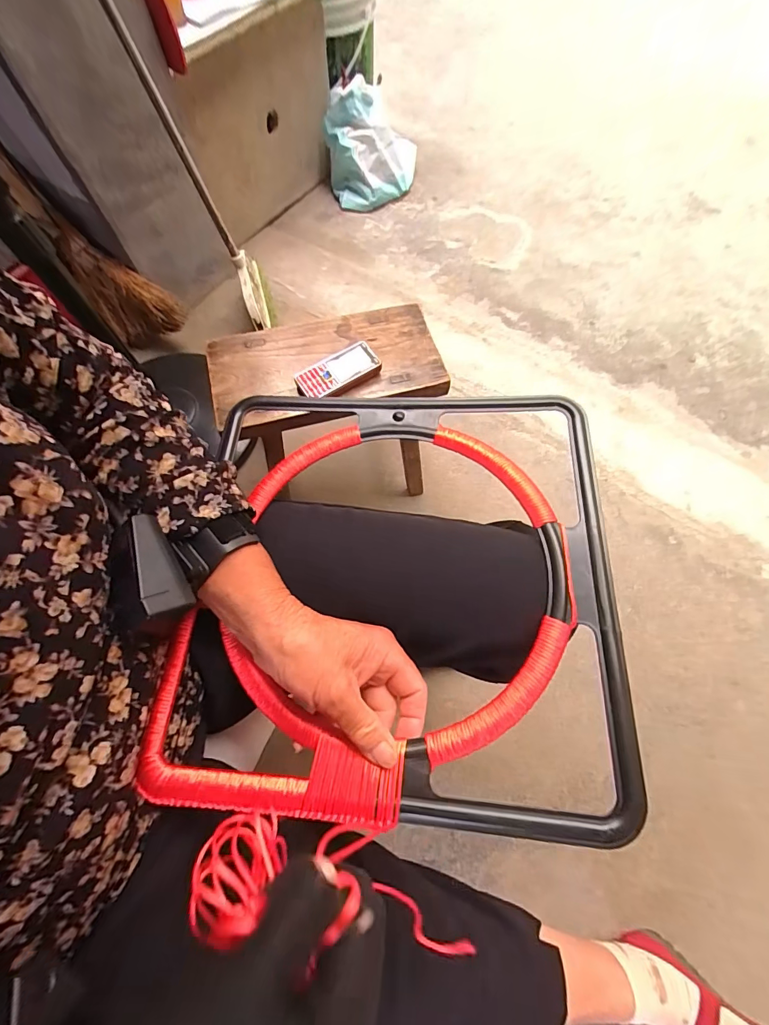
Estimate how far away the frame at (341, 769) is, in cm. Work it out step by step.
Edge pixels: (135, 775), (645, 775)
Real size ≈ 39.1 cm
Apparent size = 645 - 135 = 510 px
Focal length ≈ 410 px
Depth = focal length × real size / apparent size = 410 × 39.1 / 510 = 31.4 cm
